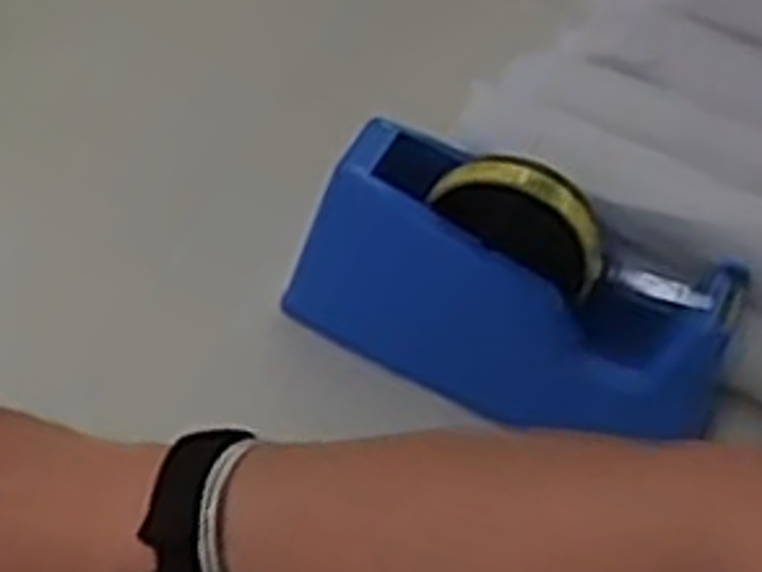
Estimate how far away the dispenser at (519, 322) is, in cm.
73.0
